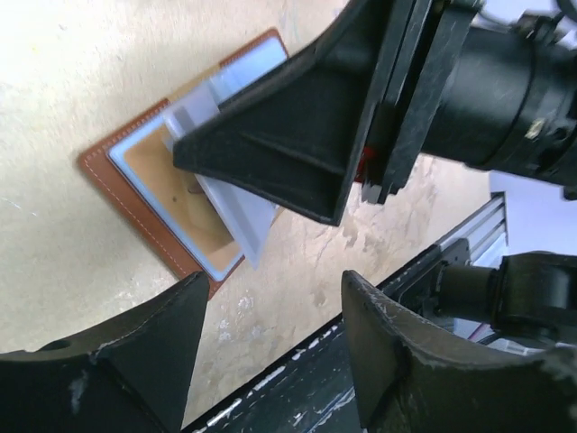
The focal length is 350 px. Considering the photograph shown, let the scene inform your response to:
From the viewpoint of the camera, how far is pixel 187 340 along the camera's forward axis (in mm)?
114

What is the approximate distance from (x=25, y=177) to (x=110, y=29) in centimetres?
8.3

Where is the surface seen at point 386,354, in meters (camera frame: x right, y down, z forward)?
(0.021, 0.031, 0.080)

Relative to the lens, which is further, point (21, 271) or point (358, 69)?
point (21, 271)

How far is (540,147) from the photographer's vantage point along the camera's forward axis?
138mm

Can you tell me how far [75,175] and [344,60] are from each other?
132 millimetres

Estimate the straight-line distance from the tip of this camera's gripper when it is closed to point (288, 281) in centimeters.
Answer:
11.6

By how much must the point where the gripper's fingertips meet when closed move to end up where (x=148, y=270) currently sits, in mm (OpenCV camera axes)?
(-70, 2, 39)

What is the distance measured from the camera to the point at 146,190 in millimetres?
186

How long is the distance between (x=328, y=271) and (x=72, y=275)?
0.19 metres

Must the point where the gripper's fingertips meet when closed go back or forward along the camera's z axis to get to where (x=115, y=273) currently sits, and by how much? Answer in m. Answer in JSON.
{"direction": "forward", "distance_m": 0.028}

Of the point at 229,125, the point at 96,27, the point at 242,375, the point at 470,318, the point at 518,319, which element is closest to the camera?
the point at 229,125

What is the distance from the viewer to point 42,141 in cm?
15.3

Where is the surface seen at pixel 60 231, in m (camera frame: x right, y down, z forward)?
(-0.106, 0.005, 0.159)

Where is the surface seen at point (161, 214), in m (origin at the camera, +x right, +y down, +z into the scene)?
(-0.072, -0.003, 0.191)

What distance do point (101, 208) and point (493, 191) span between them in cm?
64.4

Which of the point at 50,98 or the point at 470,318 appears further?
the point at 470,318

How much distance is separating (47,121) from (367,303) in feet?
0.51

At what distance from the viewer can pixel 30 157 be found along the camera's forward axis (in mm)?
150

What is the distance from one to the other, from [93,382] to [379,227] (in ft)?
1.03

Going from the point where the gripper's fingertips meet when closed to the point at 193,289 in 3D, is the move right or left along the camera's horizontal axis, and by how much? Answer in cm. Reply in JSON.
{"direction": "left", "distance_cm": 2.6}

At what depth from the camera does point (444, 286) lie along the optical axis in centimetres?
39.8

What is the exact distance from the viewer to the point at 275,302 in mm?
253

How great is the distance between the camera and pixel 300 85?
0.13m

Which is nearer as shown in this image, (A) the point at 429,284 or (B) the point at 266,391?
(B) the point at 266,391

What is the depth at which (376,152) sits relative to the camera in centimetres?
14.8

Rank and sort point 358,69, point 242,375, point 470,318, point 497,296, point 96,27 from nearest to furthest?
point 358,69 < point 96,27 < point 242,375 < point 497,296 < point 470,318
